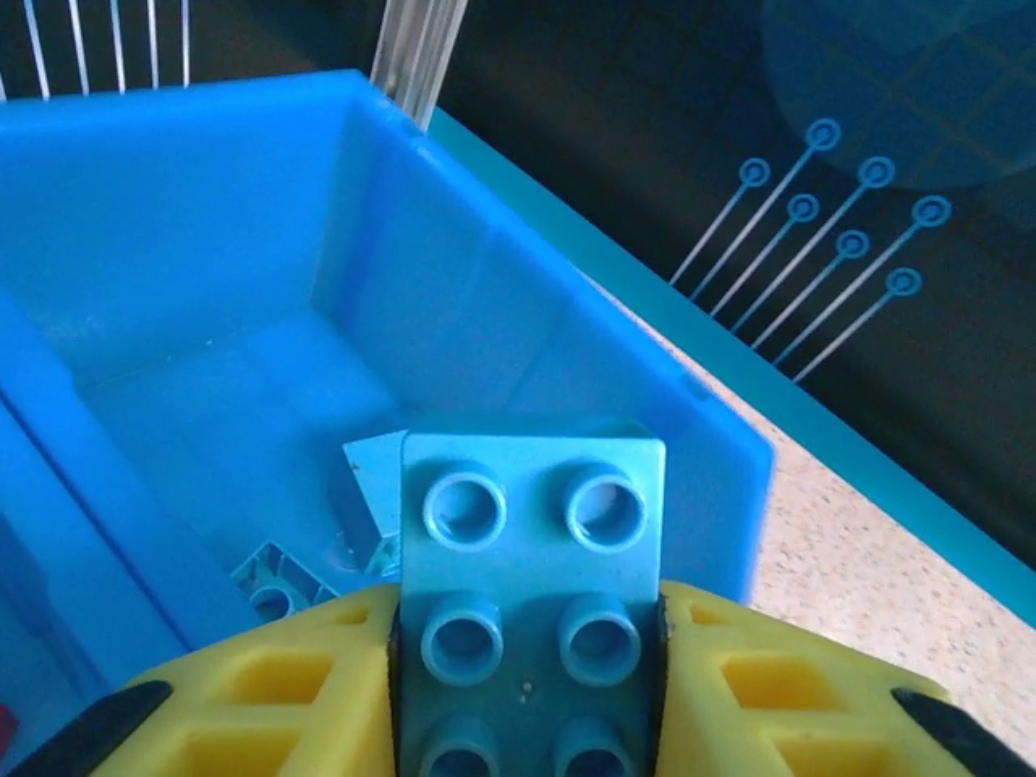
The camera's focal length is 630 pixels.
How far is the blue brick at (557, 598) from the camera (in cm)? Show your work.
Real size ≈ 3.1 cm
Edges: (402, 597), (656, 600)
Size in the image = sqrt((656 - 402)^2 + (600 - 597)^2) = 254 px
Distance = focal length * real size / size in the image = 630 * 3.1 / 254 = 7.7 cm
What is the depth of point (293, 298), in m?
0.282
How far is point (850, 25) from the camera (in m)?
0.329
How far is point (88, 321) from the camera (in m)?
0.213
